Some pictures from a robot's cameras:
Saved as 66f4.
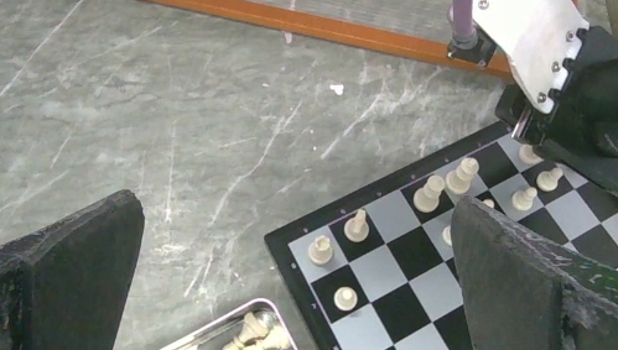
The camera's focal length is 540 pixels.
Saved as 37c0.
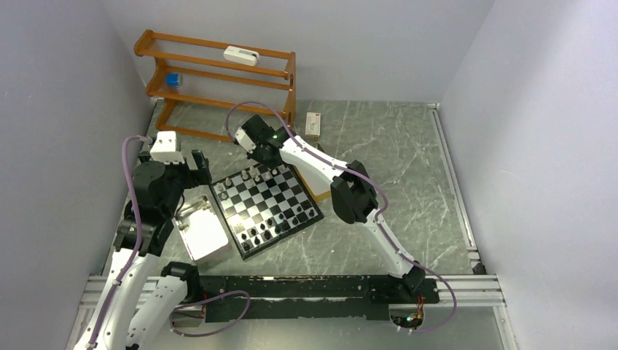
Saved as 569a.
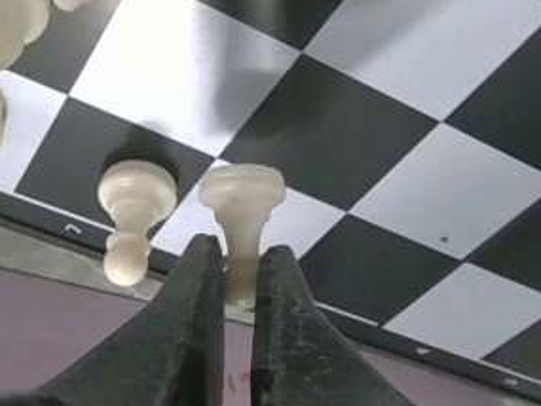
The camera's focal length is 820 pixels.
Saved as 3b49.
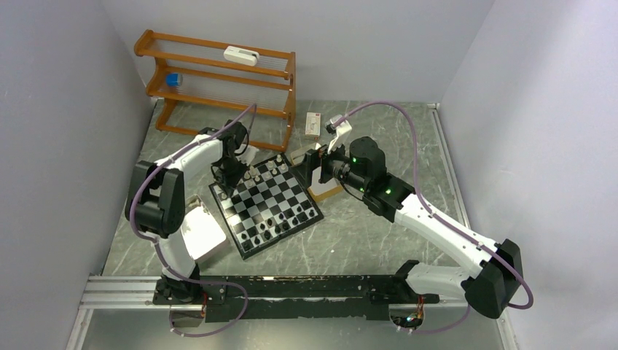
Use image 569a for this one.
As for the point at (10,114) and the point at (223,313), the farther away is the point at (10,114).
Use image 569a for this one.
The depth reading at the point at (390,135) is 0.159 metres.
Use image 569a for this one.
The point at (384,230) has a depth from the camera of 0.182 metres.
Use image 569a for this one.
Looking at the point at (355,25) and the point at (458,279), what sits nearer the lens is the point at (355,25).
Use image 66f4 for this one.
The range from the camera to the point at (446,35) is 0.490 metres.
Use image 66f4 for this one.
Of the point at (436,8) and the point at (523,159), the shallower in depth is the point at (523,159).
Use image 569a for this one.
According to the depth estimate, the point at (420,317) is 0.208 metres from the camera.
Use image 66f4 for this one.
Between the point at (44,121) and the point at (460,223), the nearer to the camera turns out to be the point at (460,223).
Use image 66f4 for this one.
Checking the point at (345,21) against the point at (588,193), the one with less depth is the point at (588,193).
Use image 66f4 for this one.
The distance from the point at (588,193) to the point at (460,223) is 0.335 metres.
